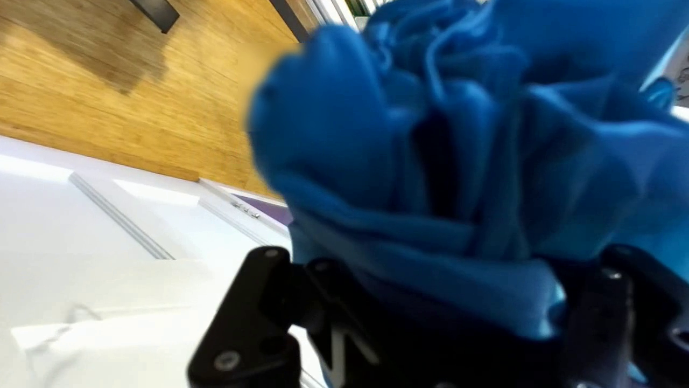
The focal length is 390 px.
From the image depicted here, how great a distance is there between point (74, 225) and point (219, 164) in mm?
900

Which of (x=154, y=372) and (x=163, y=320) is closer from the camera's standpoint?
(x=154, y=372)

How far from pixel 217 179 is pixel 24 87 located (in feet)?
2.264

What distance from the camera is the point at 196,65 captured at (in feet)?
4.560

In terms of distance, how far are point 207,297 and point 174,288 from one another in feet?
0.168

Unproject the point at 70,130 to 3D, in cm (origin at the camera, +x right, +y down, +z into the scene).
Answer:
(-82.6, -19.8, 118.0)

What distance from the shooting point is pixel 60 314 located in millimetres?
448

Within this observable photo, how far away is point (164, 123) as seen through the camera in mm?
1384

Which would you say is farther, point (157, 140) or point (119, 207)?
point (157, 140)

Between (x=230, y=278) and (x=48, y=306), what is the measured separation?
31.3cm

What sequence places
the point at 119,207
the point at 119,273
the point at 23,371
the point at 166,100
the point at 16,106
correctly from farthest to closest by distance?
1. the point at 166,100
2. the point at 16,106
3. the point at 119,207
4. the point at 119,273
5. the point at 23,371

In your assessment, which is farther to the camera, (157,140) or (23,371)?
(157,140)

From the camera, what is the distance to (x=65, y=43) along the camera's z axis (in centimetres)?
109.0

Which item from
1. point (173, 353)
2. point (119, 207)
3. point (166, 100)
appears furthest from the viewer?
point (166, 100)

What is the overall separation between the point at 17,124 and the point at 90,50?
28.1cm

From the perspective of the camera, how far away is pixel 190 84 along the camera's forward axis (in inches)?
55.17

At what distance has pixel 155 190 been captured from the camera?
1.194m

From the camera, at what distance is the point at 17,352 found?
1.222 ft

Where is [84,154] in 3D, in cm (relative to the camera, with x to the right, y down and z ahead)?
(-81.9, -13.1, 123.2)

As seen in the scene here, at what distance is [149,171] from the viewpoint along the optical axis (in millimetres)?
1405

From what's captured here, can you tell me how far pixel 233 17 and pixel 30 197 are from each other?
94.5cm

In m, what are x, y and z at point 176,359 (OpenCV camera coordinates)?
(-0.200, 0.191, 0.464)

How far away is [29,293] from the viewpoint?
461mm
